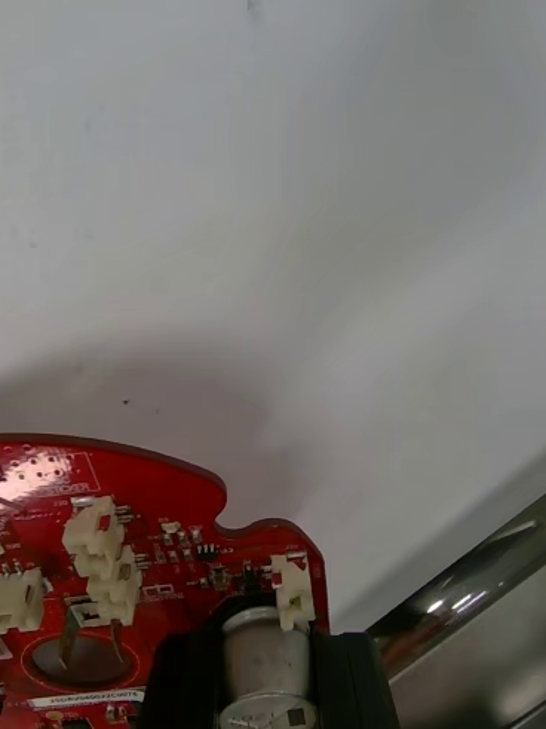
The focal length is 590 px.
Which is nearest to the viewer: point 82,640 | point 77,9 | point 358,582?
point 77,9

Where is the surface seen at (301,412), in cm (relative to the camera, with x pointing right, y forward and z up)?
(0.6, 11.3, -0.9)

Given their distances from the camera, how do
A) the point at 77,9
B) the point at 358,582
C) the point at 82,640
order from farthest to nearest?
the point at 358,582
the point at 82,640
the point at 77,9

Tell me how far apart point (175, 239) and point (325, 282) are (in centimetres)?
2.7

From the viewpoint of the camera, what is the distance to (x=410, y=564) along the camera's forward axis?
0.13 m

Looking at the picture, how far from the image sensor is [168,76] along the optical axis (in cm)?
9.0

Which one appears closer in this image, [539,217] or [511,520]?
[539,217]

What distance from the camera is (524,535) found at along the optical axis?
0.13m

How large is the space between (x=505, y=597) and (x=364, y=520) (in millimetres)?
36

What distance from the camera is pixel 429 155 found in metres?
0.10

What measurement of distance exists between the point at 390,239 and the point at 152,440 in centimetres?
5.7

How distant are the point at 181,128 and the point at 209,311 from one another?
0.03m

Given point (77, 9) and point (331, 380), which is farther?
point (331, 380)

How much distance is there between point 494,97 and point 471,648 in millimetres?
110

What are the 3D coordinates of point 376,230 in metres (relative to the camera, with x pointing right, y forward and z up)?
(0.018, 0.103, 0.023)

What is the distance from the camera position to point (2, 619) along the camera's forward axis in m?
0.09

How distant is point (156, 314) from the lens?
0.10m

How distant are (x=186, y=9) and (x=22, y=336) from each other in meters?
0.06

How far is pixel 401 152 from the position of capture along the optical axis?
10.0 cm

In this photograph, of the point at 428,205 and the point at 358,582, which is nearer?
the point at 428,205

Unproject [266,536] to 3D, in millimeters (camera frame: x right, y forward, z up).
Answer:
(-1, 100, -30)

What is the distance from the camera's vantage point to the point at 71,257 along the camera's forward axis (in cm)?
9.6

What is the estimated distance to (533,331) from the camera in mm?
116
